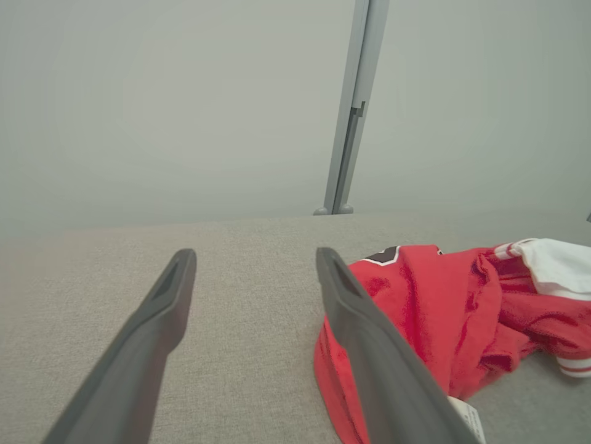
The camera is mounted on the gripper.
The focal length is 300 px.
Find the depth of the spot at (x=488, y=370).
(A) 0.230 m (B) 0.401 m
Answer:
(A) 0.230 m
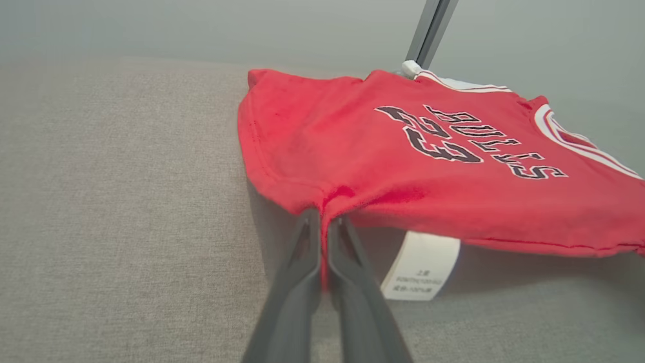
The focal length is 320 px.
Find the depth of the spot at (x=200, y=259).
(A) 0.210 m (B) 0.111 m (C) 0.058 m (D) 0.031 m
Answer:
(A) 0.210 m
